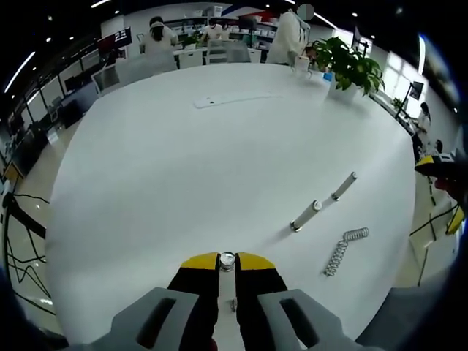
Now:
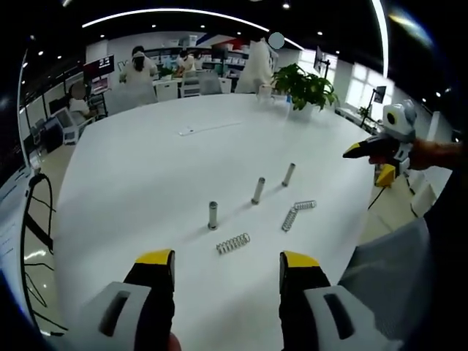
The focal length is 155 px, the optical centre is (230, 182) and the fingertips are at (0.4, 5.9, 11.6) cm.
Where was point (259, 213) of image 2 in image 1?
[299, 243]
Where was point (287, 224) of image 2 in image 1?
[331, 265]
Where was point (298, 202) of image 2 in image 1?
[349, 230]
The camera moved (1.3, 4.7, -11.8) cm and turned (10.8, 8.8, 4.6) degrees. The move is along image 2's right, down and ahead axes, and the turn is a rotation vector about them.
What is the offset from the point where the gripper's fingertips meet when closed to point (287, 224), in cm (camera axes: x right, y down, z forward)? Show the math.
In image 1: (331, 265)
Lens distortion: too large to triangulate
Depth ≈ 26.0 cm
Right of the camera ≈ 10.3 cm
Down from the camera ≈ 7.6 cm
Offset = (right, down, depth) − fingertips = (10.3, 7.6, 26.0) − (0.4, 5.9, 11.6) = (9.9, 1.7, 14.4) cm
Between the fingers? no
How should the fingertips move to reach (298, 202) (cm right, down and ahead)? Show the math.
In image 1: (349, 230)
Lens distortion: too large to triangulate
Depth ≈ 30.8 cm
Right of the camera ≈ 14.8 cm
Down from the camera ≈ 4.3 cm
Offset = (right, down, depth) − fingertips = (14.8, 4.3, 30.8) − (0.4, 5.9, 11.6) = (14.4, -1.6, 19.2) cm
Between the fingers? no
